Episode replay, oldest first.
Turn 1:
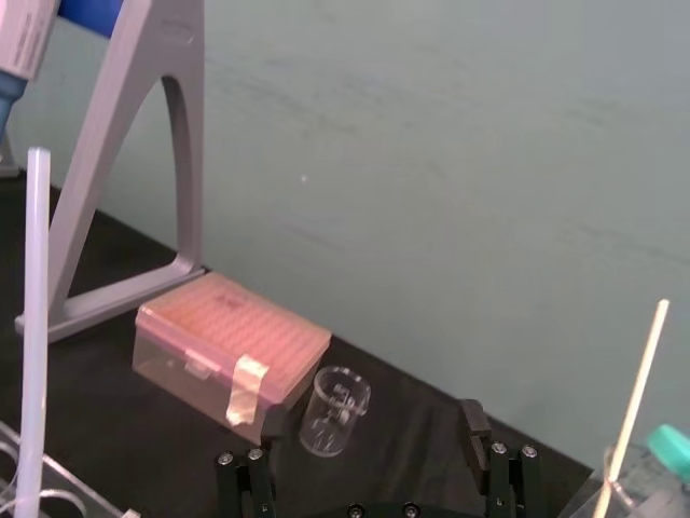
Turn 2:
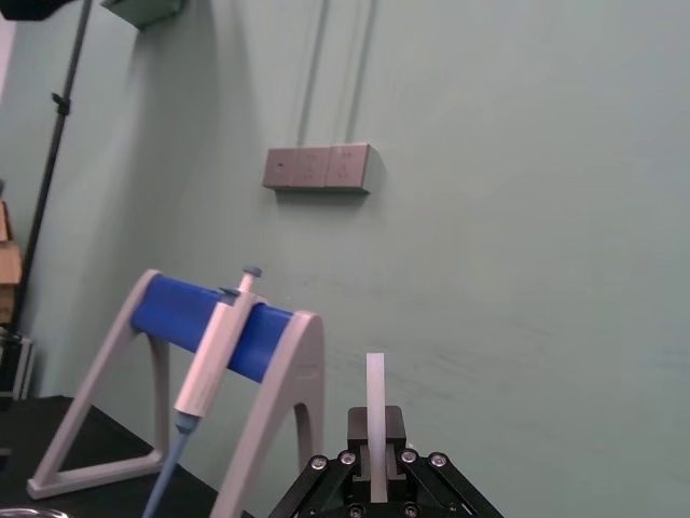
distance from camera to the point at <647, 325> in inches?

22in.

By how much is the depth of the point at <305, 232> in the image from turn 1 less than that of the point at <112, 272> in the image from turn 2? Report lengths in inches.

24in.

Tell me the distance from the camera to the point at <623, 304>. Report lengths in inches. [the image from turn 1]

23in.

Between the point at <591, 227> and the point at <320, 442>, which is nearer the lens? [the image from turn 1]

The point at <320, 442>.

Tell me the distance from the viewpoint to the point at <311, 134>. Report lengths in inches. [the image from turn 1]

26in.

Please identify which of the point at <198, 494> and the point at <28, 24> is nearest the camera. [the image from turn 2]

The point at <198, 494>.

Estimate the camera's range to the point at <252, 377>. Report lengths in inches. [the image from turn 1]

10in.

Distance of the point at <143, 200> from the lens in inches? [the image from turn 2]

50in.

